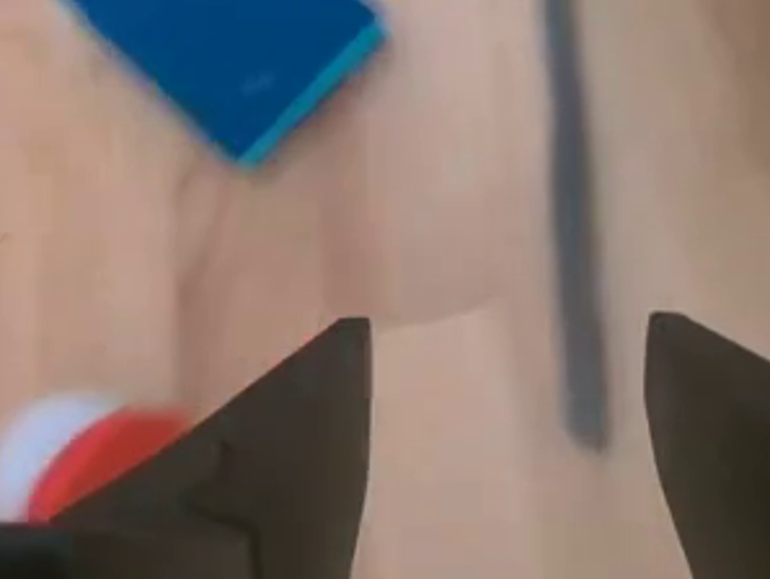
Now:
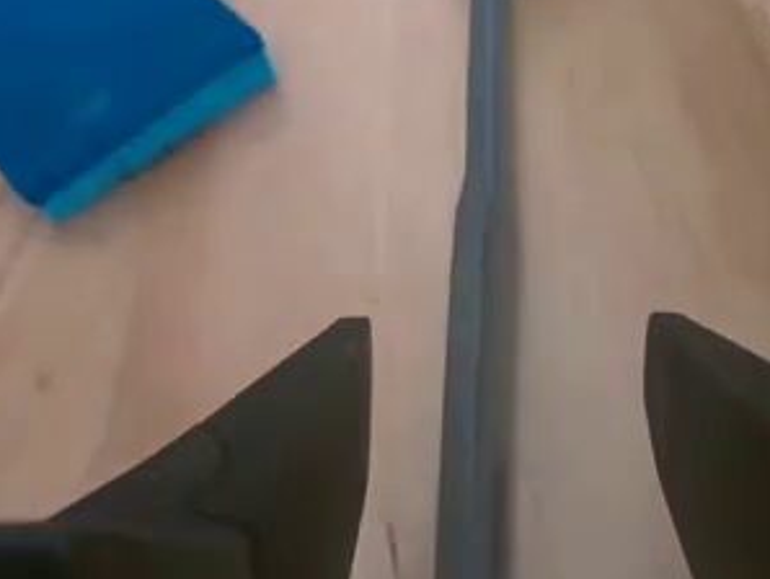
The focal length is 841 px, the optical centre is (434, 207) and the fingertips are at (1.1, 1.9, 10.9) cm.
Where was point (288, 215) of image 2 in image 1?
[419, 145]
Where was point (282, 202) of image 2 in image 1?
[413, 135]
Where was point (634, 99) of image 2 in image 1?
[669, 19]
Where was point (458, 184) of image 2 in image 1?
[543, 109]
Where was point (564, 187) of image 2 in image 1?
[622, 105]
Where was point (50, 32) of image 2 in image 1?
[207, 15]
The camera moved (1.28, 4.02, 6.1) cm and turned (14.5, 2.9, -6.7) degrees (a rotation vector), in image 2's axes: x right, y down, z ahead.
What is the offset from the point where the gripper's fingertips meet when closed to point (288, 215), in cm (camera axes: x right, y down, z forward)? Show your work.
Match in image 1: (419, 145)
Lens distortion: small
With the camera's turn undone = (419, 145) rotated by (-14.5, -2.9, 6.7) degrees = (371, 355)
Parallax in y = 355 - 215 = 140 px
Pixels from centre = 355 - 207 = 148 px
Depth = (focal length · move down - pixels from centre · move ahead) / parallax = (841 · 4.02 - 148 · 6.1) / 140 = (3380.82 - 902.8) / 140 = 2478.02 / 140 = 17.7 cm
Right of the camera = (x - centre x) · depth / focal length = (288 - 434) · 17.7 / 841 = -3.1 cm
Down from the camera = (y - centre y) · depth / focal length = (215 - 207) · 17.7 / 841 = 0.2 cm
From the fingertips = (right, down, depth) - fingertips = (-3.1, 0.2, 17.7) - (1.1, 1.9, 10.9) = (-4.2, -1.7, 6.8) cm
Is that point where the fingertips would close? no
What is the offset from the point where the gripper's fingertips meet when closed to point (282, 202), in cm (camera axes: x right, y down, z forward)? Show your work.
Match in image 1: (413, 135)
Lens distortion: small
With the camera's turn undone = (413, 135) rotated by (-14.5, -2.9, 6.7) degrees = (366, 344)
Parallax in y = 344 - 202 = 142 px
Pixels from centre = 344 - 207 = 137 px
Depth = (focal length · move down - pixels from centre · move ahead) / parallax = (841 · 4.02 - 137 · 6.1) / 142 = (3380.82 - 835.7) / 142 = 2545.12 / 142 = 17.9 cm
Right of the camera = (x - centre x) · depth / focal length = (282 - 434) · 17.9 / 841 = -3.2 cm
Down from the camera = (y - centre y) · depth / focal length = (202 - 207) · 17.9 / 841 = -0.1 cm
From the fingertips = (right, down, depth) - fingertips = (-3.2, -0.1, 17.9) - (1.1, 1.9, 10.9) = (-4.3, -2.0, 7.0) cm
Is that point where the fingertips would close? no
